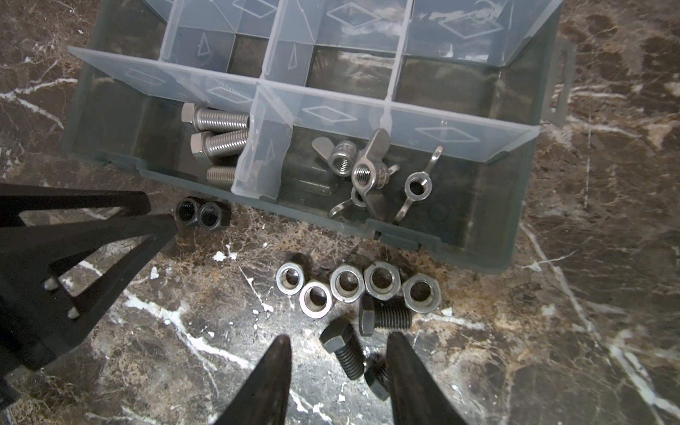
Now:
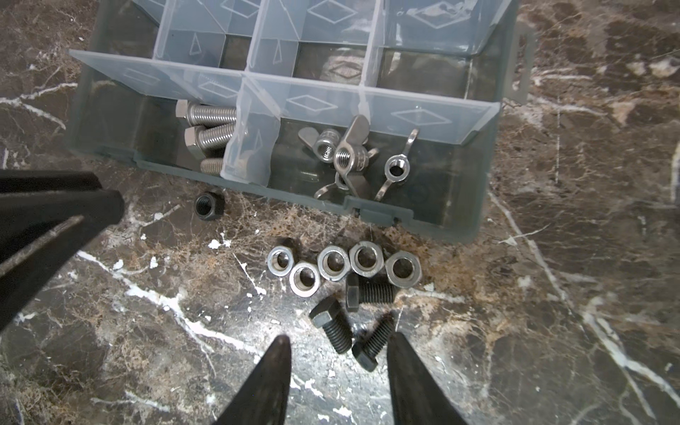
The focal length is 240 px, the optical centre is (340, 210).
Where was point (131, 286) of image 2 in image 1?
[130, 297]
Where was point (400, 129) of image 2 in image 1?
[421, 144]
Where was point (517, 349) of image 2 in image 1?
[539, 381]
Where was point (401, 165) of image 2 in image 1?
[422, 182]
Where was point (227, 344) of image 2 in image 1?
[230, 363]
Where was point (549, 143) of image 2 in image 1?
[579, 165]
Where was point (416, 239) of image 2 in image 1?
[434, 261]
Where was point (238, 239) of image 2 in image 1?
[245, 252]
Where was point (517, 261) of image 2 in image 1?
[542, 288]
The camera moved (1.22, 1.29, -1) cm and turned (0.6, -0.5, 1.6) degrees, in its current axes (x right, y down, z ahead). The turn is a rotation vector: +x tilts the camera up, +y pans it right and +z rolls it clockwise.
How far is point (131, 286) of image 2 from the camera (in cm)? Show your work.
Same point in image 1: (130, 297)
Lens distortion: small
With the camera's turn undone = (130, 297) rotated by (-0.6, 0.5, -1.6) degrees = (135, 305)
Shift in y = 305 - 286 = 19 px
Pixels from centre = 305 - 210 = 95 px
Depth = (focal length * move down - pixels from centre * move ahead) / shift = (240 * 1.29 - 95 * (-1)) / 19 = (309.6 - (-95)) / 19 = 404.6 / 19 = 21.3 cm
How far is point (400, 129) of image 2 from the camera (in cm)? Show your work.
Same point in image 1: (421, 144)
Lens distortion: small
With the camera's turn undone = (421, 144) rotated by (-0.6, 0.5, -1.6) degrees = (421, 144)
Shift in x = 421 - 400 = 21 px
Pixels from centre = 421 - 340 = 81 px
Depth = (focal length * move right - pixels from centre * move ahead) / shift = (240 * 1.22 - 81 * (-1)) / 21 = (292.8 - (-81)) / 21 = 373.8 / 21 = 17.8 cm
